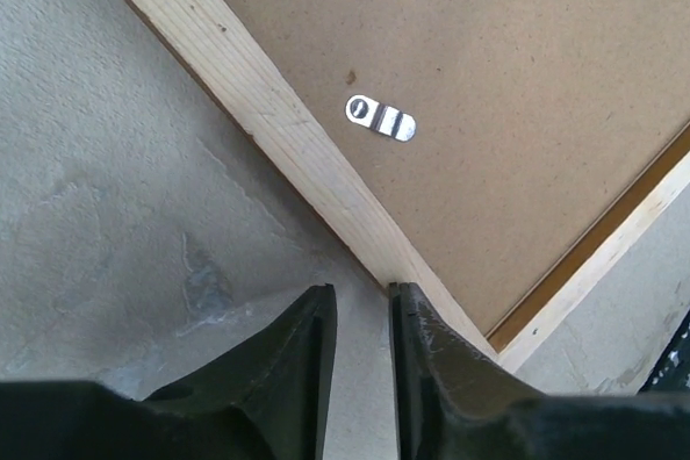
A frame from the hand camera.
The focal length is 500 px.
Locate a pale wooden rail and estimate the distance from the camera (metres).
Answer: 275,133, 0.121m
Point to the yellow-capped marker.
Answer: This photo doesn't show any yellow-capped marker.
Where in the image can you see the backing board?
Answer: 565,67
